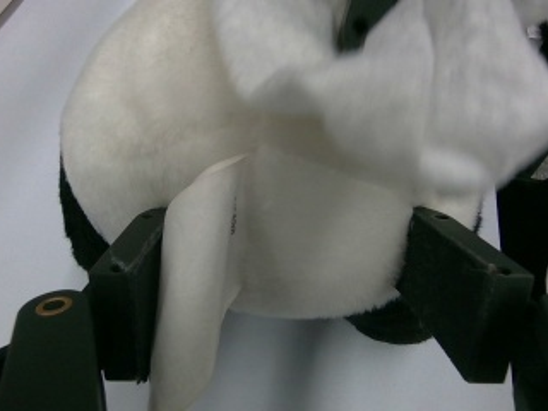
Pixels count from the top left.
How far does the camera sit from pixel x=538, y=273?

283 millimeters

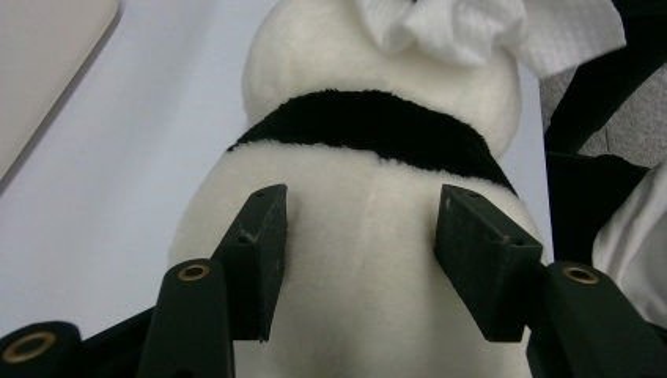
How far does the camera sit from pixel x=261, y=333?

75 millimeters

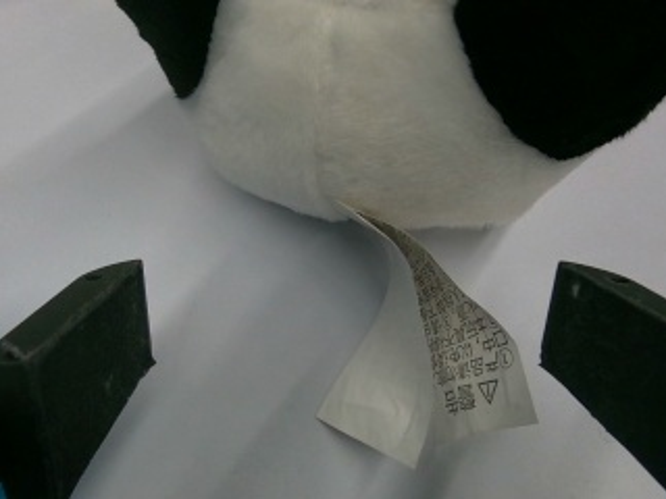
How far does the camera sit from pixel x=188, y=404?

130 millimeters

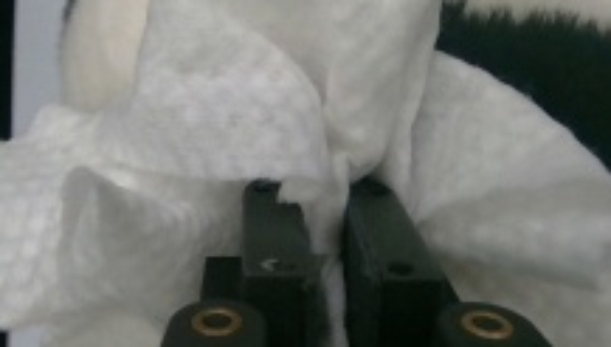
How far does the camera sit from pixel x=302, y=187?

94 millimeters

